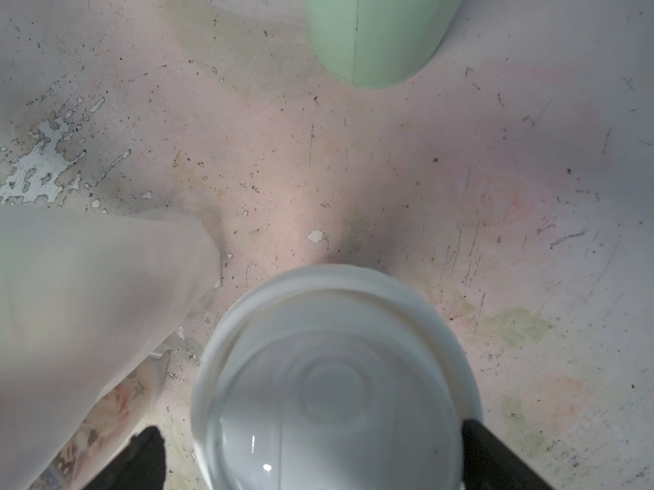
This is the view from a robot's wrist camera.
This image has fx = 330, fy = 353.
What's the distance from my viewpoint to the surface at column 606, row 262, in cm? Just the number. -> 26.3
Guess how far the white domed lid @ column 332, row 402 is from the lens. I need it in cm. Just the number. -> 8.6
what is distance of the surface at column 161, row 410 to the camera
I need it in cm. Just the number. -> 28.3
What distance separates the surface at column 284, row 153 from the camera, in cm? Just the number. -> 26.5
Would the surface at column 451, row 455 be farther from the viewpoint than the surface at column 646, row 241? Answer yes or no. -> No
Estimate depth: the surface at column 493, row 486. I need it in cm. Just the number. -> 7.9
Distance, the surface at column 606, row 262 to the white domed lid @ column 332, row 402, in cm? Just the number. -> 27.3
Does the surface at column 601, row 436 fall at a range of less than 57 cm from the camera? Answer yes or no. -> Yes
